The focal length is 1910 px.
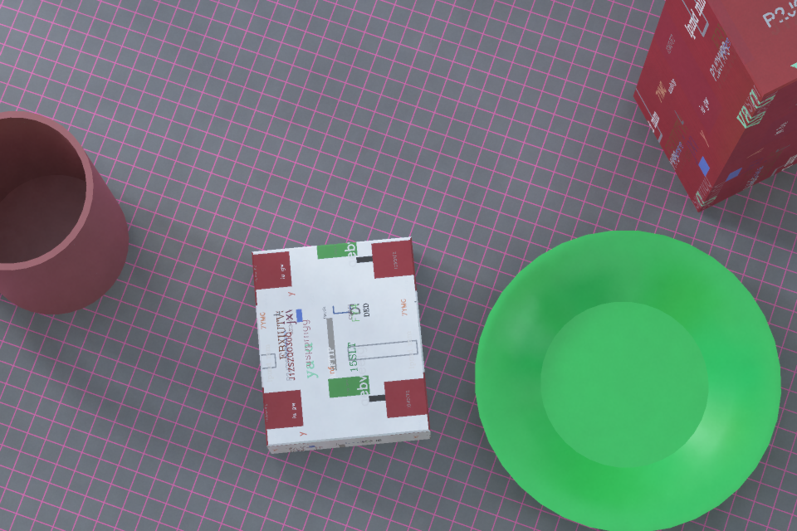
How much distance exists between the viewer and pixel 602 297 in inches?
35.91

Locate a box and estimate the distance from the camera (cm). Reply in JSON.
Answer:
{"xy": [340, 345], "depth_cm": 88.5}

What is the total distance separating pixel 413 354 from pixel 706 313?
0.467 ft

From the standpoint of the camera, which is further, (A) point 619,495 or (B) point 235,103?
(B) point 235,103

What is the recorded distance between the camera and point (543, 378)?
35.66 inches

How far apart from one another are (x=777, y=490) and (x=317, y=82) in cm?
29.7

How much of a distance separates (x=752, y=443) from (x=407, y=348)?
0.17 m

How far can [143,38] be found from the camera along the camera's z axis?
950 millimetres

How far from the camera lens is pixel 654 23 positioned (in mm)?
948

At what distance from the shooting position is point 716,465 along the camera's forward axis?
88.6cm

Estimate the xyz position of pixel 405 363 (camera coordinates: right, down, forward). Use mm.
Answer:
(3, 45, 883)

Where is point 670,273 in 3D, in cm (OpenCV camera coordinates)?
(12.9, 0.4, 90.7)

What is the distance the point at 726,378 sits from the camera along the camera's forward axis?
0.90m

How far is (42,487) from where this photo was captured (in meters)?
0.90

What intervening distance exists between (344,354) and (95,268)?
0.400 feet

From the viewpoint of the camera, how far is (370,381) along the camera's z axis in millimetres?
882

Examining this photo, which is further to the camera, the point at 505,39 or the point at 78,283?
the point at 505,39
